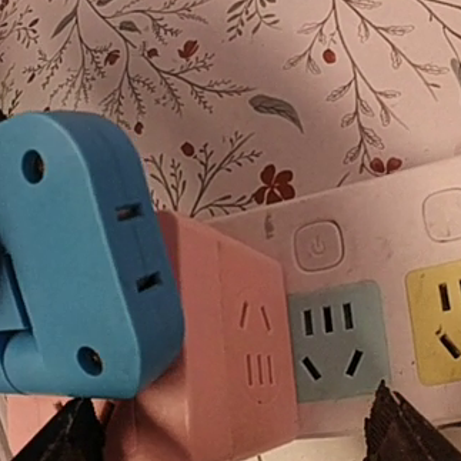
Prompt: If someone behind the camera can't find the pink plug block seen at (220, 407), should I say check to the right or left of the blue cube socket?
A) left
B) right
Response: B)

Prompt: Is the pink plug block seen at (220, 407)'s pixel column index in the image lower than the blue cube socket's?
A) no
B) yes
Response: A)

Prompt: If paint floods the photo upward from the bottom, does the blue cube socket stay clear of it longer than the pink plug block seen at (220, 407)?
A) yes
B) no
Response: A)

